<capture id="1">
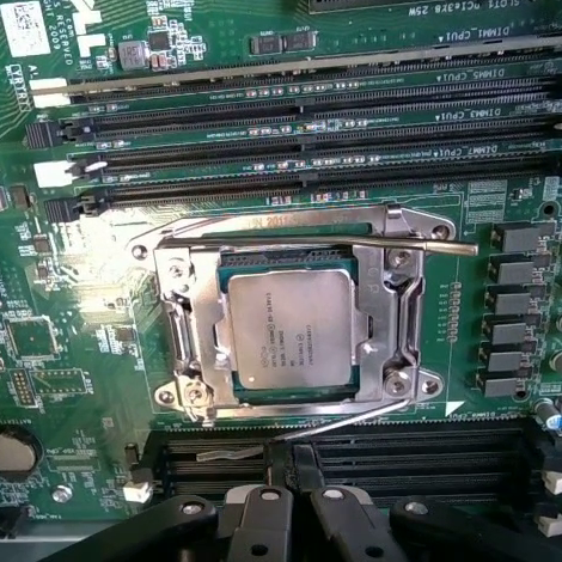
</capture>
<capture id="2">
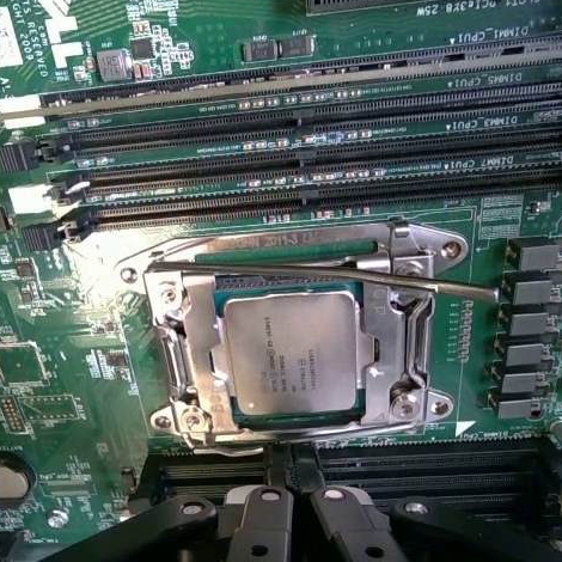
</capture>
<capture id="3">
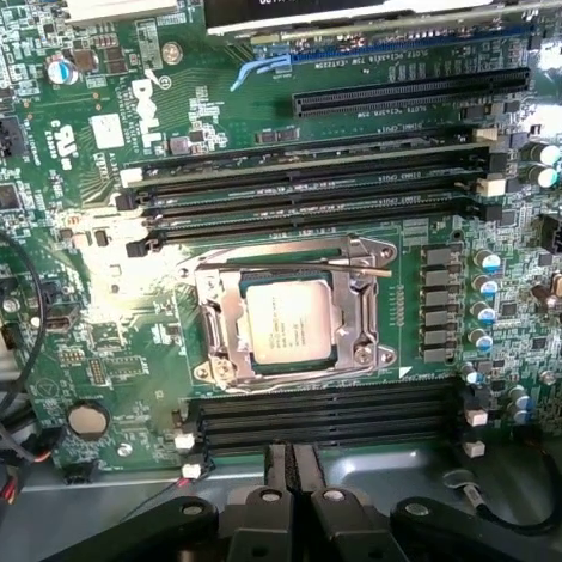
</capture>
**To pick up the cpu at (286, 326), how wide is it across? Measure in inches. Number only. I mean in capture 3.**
1.5

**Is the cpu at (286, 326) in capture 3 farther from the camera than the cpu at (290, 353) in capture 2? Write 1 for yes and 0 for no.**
1

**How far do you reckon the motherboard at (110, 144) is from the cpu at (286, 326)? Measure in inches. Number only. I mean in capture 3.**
4.5

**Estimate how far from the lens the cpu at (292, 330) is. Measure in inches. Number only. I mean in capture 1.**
6.0

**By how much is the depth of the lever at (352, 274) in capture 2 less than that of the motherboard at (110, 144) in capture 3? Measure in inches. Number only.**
2.7

